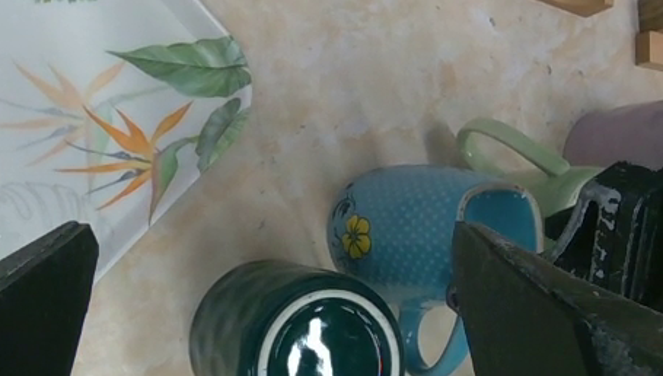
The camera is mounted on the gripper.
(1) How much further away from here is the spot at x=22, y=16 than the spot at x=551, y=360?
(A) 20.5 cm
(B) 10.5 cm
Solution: A
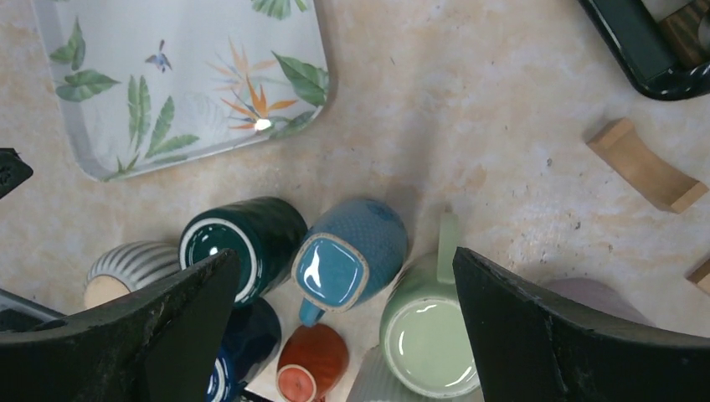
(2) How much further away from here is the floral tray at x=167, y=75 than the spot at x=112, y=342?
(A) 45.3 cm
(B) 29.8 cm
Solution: B
